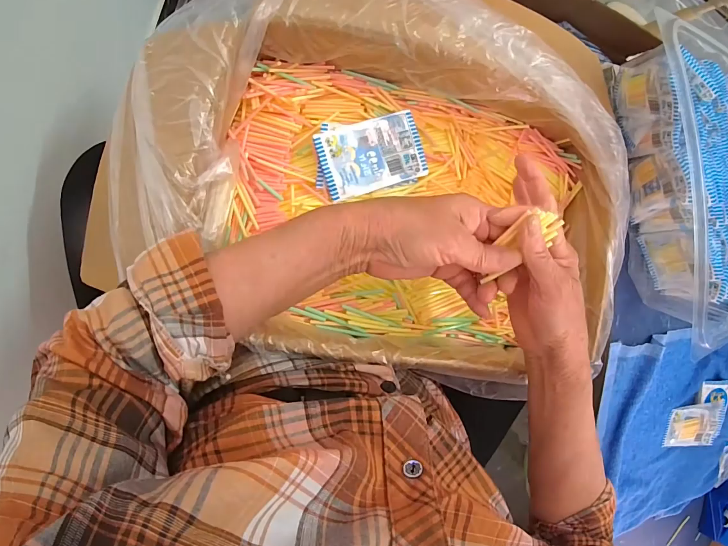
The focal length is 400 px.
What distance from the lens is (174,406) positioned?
0.706 ft

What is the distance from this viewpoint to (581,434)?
0.910 ft

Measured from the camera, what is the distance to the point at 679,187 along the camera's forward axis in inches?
11.42

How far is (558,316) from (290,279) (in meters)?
0.190

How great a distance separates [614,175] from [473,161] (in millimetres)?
153

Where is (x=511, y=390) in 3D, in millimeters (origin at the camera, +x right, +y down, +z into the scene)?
(155, 123, 383)

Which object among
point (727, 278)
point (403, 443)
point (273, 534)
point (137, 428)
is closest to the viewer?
point (273, 534)

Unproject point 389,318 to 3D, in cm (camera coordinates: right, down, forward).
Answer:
(2.3, 4.3, 37.0)

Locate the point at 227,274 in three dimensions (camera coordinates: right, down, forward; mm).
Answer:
(-86, 0, 239)

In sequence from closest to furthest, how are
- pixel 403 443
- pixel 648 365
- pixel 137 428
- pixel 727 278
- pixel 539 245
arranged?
pixel 137 428, pixel 403 443, pixel 539 245, pixel 727 278, pixel 648 365

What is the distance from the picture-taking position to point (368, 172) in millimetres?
380

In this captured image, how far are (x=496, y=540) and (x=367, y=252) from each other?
0.695 ft

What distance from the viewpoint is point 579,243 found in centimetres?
38.9

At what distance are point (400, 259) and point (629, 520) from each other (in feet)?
1.946

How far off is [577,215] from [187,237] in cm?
39.1

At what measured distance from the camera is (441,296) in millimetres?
395

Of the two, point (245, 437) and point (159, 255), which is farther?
point (159, 255)

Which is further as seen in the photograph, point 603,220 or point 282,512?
point 603,220

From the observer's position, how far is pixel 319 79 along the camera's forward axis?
35.5cm

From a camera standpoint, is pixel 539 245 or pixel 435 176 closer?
pixel 539 245

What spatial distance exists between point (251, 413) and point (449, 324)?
235 mm

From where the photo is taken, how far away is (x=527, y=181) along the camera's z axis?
0.994 feet

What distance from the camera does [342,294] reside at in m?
0.364
